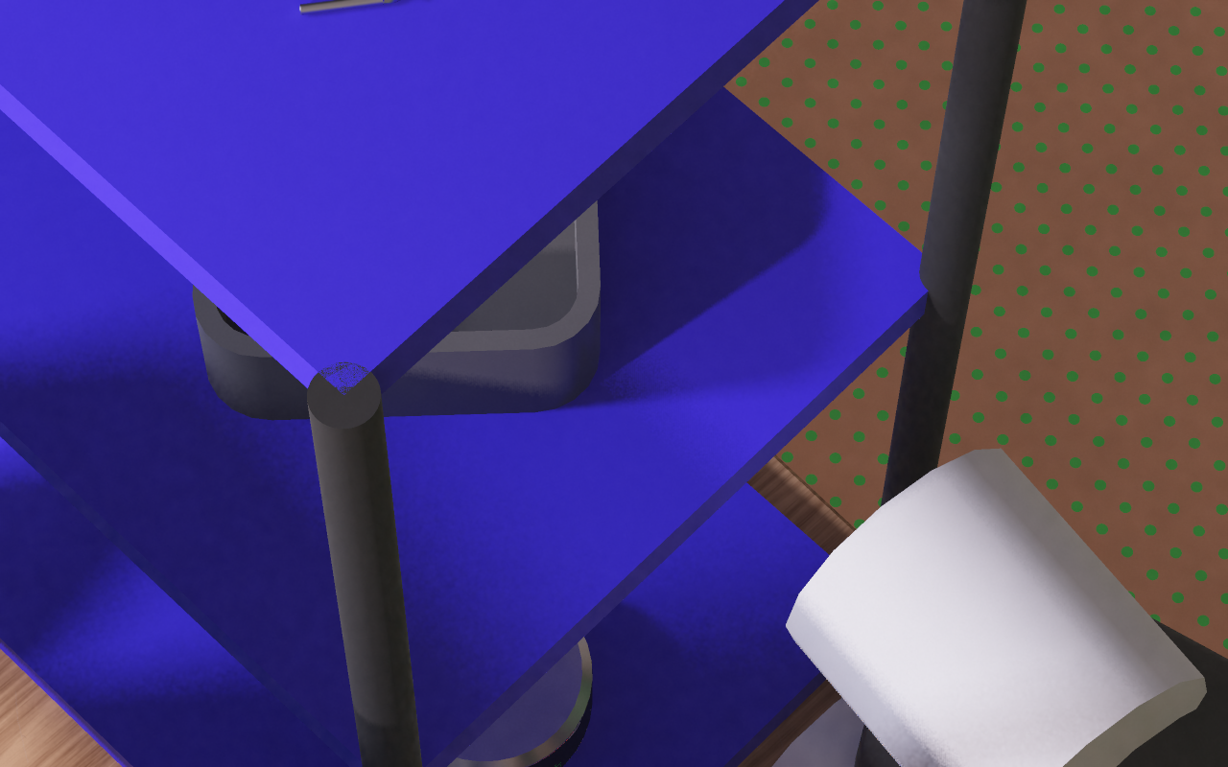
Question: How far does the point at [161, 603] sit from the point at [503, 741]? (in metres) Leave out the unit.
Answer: 0.16

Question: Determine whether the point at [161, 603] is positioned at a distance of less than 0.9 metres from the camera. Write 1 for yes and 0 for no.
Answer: 0

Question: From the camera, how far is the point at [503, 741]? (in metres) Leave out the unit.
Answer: 1.55

